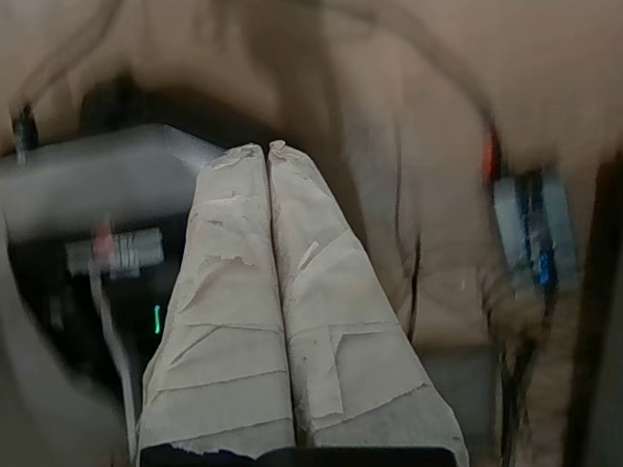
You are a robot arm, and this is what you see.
### Determine whether the surface at [456, 114] or the surface at [499, 293] is closer to the camera.
the surface at [456, 114]

### Which has more distance from the camera: the surface at [441, 345] or the surface at [361, 55]?
the surface at [441, 345]

### Distance of the surface at [36, 4] from the lens? Give it in meters. A rough figure will do.
0.74 m

### Which is nearest the camera out of the surface at [475, 350] and the surface at [348, 83]?
the surface at [348, 83]

### Measure the straight-line distance from the surface at [475, 350] to the surface at [348, 83]. Give it in meters. A rough figure will do.
0.59 m

